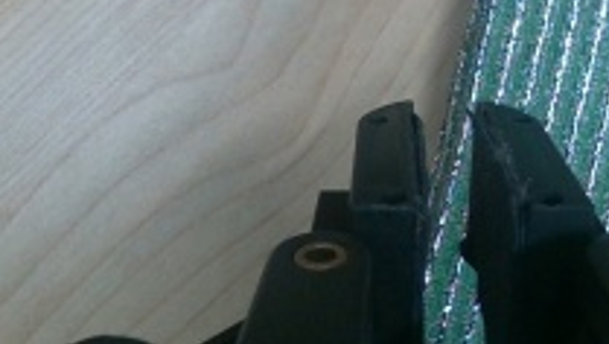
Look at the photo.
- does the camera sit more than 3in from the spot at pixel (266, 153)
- yes
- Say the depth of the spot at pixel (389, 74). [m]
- It's about 0.16m away.
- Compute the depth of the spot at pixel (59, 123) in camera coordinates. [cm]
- The spot at pixel (59, 123) sits about 16cm away.
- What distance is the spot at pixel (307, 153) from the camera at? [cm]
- Looks like 16cm.
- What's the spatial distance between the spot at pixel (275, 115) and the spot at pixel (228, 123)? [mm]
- Looks like 12mm.
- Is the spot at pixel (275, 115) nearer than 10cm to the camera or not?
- no
